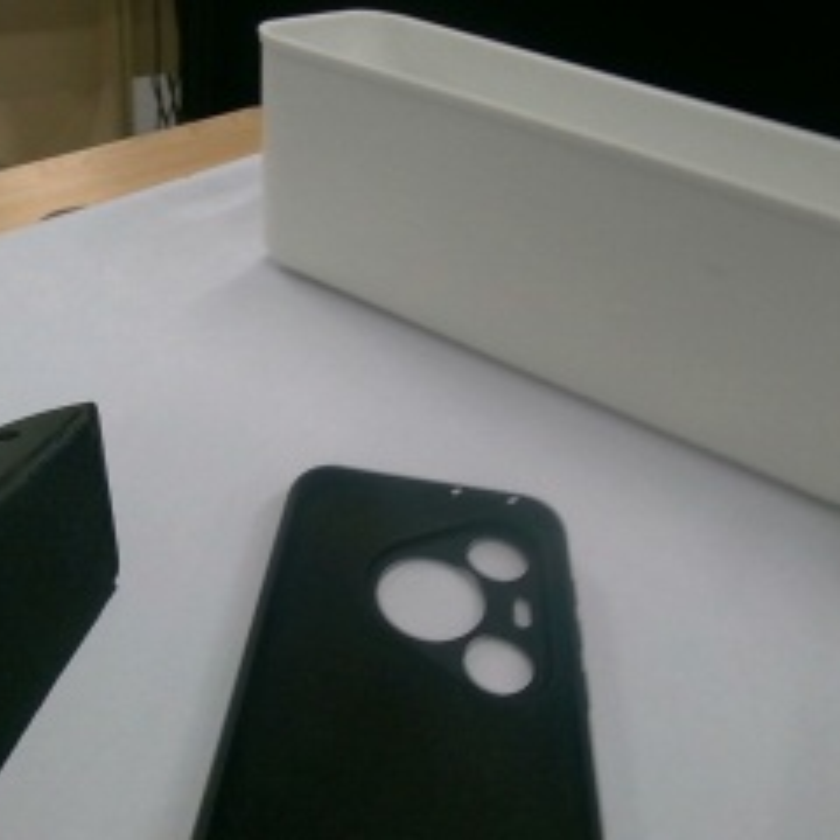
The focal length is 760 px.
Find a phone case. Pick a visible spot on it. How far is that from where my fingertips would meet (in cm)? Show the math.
Where the fingertips would meet: pixel (474, 463), depth ≈ 11.2 cm
Phone case: pixel (397, 740), depth ≈ 16.7 cm
Forward = object depth - fingertip depth = 16.7 - 11.2 = 5.5 cm
Right of the fingertips ≈ -1.2 cm
Down from the fingertips ≈ 6.4 cm
Distance = √(forward² + right² + down²) = √(5.5² + (-1.2)² + 6.4²) = 8.5 cm
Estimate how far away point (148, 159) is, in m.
0.458
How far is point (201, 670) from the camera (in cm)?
17.4
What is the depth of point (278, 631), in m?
0.184
